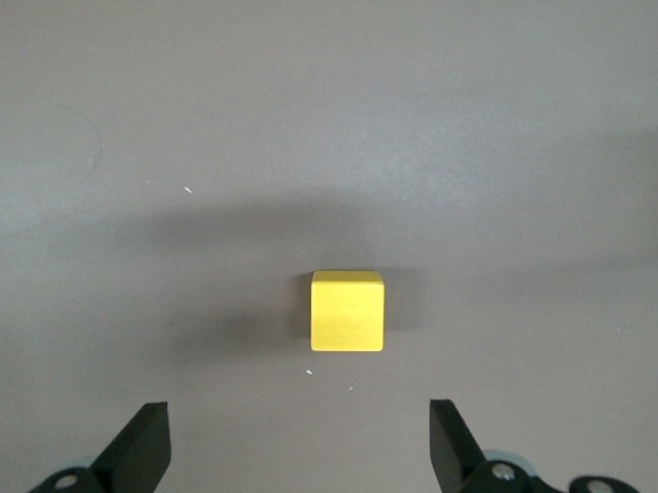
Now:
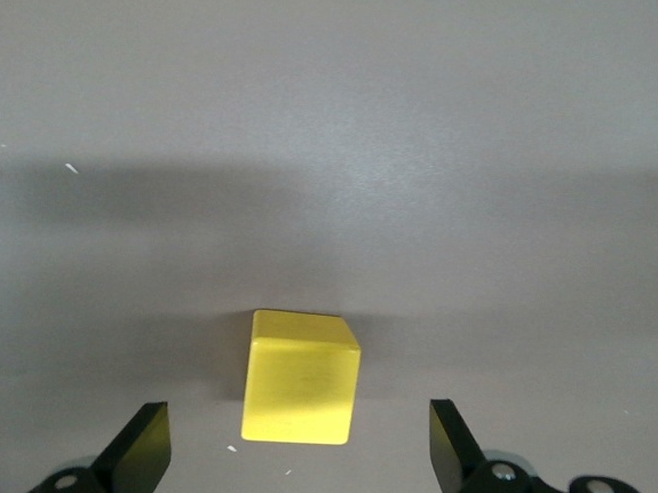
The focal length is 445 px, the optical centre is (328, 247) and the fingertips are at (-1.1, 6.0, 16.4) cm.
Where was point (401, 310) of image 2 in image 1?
[419, 264]
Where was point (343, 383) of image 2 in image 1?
[375, 307]
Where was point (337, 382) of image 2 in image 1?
[370, 307]
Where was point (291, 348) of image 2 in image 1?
[337, 286]
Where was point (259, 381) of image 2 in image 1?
[318, 309]
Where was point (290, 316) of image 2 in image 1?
[338, 272]
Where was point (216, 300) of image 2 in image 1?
[287, 267]
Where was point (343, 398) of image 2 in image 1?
[376, 317]
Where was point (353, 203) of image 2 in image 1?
[373, 189]
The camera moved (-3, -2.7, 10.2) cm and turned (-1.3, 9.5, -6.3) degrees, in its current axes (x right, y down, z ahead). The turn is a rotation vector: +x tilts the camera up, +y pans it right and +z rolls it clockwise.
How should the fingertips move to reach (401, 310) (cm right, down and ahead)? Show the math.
In image 1: (419, 264)
Lens distortion: small
Without the rotation = (419, 264) rotated by (1.3, -9.5, 6.3) degrees = (342, 259)
Shift in x = 342 − 401 = -59 px
Pixels from centre = 342 − 328 = 14 px
Depth = (focal length × move right − pixels from centre × move ahead) / shift = (445 × (-3) − 14 × 10.2) / (-59) = (-1335 − 142.8) / (-59) = -1477.8 / (-59) = 25.0 cm
Right of the camera = (x − centre x) × depth / focal length = (401 − 328) × 25.0 / 445 = 4.1 cm
Down from the camera = (y − centre y) × depth / focal length = (310 − 247) × 25.0 / 445 = 3.5 cm
Offset = (right, down, depth) − fingertips = (4.1, 3.5, 25.0) − (-1.1, 6.0, 16.4) = (5.2, -2.5, 8.6) cm
If I closed now, would that point be between the fingertips? no
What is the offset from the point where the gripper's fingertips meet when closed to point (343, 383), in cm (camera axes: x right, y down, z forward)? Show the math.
In image 1: (375, 307)
Lens distortion: small
Without the rotation = (375, 307) rotated by (1.3, -9.5, 6.3) degrees = (295, 297)
Shift in y = 297 − 383 = -86 px
Pixels from centre = 297 − 247 = 50 px
Depth = (focal length × move down − pixels from centre × move ahead) / shift = (445 × (-2.7) − 50 × 10.2) / (-86) = (-1201.5 − 510) / (-86) = -1711.5 / (-86) = 19.9 cm
Right of the camera = (x − centre x) × depth / focal length = (343 − 328) × 19.9 / 445 = 0.7 cm
Down from the camera = (y − centre y) × depth / focal length = (383 − 247) × 19.9 / 445 = 6.1 cm
Offset = (right, down, depth) − fingertips = (0.7, 6.1, 19.9) − (-1.1, 6.0, 16.4) = (1.8, 0.1, 3.5) cm
If I closed now, would that point be between the fingertips? no
